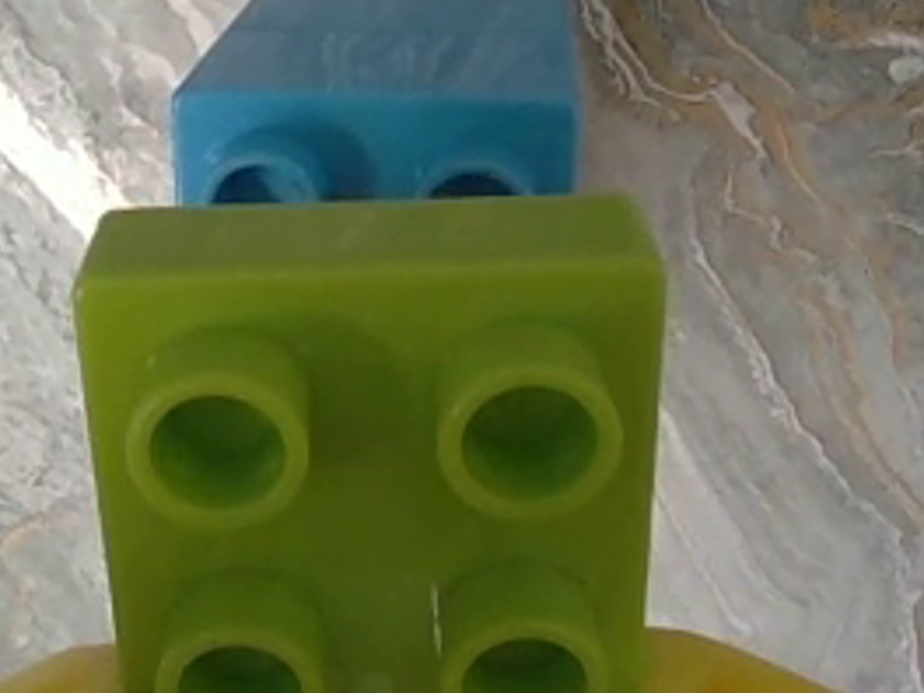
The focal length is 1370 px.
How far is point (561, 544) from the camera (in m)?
0.08
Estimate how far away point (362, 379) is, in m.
0.08
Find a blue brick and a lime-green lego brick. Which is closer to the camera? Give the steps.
Blue brick: pixel (344, 92), depth ≈ 11.2 cm
Lime-green lego brick: pixel (376, 414), depth ≈ 7.7 cm
Depths: 7.7 < 11.2
Answer: lime-green lego brick
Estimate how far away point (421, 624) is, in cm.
8.1
